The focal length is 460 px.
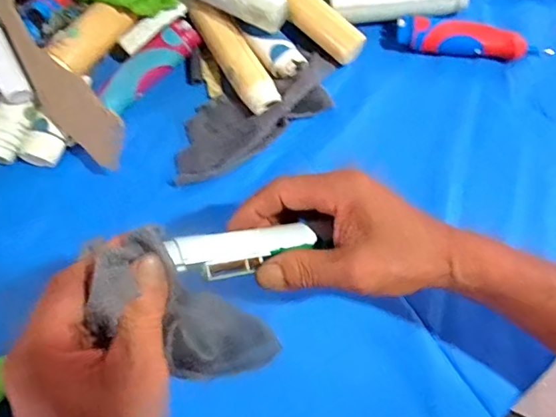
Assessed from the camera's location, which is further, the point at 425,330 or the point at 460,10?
the point at 460,10

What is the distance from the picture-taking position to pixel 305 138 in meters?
0.439

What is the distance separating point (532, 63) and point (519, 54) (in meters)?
0.017

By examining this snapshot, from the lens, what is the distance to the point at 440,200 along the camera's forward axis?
0.411m

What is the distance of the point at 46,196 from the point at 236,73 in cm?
21.3

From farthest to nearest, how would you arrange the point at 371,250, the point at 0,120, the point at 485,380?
the point at 0,120 → the point at 485,380 → the point at 371,250

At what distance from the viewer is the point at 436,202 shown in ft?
1.352

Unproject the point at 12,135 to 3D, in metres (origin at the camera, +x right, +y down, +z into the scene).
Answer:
(-0.241, -0.066, 0.453)

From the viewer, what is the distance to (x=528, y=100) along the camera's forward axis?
0.433m

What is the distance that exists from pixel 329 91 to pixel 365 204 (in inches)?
8.31

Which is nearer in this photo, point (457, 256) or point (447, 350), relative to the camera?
point (457, 256)

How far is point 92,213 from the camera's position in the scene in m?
0.458

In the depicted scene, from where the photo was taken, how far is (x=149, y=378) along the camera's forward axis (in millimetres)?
235

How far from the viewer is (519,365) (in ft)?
1.142

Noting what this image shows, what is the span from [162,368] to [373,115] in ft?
1.012

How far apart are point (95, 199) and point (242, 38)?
0.210 metres

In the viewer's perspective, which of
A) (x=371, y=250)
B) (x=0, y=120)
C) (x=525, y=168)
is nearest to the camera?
(x=371, y=250)

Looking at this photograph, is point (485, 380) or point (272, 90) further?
point (272, 90)

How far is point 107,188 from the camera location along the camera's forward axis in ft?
1.500

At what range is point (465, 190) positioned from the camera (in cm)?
41.0

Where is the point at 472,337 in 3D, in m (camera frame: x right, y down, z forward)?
(0.160, 0.106, 0.362)

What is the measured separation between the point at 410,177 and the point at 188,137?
0.706 ft

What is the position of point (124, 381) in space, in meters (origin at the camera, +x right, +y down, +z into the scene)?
(-0.073, 0.083, 0.227)
